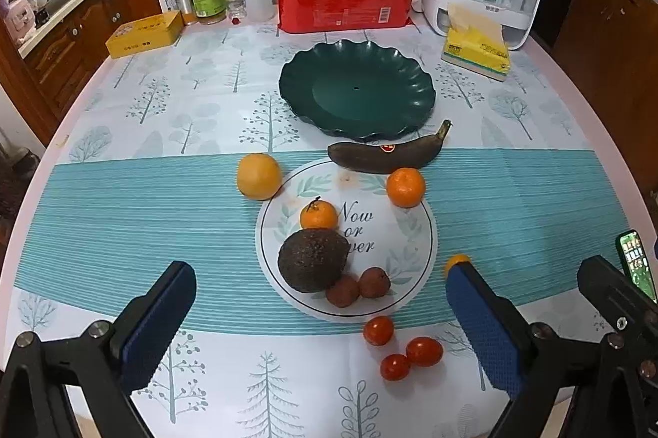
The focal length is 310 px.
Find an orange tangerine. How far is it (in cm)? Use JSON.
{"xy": [405, 186], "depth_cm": 32.6}
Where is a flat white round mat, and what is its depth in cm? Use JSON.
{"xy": [413, 240], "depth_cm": 32.4}
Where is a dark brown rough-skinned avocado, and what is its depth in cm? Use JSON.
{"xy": [313, 261], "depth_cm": 26.0}
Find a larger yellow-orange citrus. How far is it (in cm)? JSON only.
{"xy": [259, 176], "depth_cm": 32.6}
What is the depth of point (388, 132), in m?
0.39
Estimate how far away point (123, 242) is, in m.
0.32
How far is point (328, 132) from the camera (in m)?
0.42
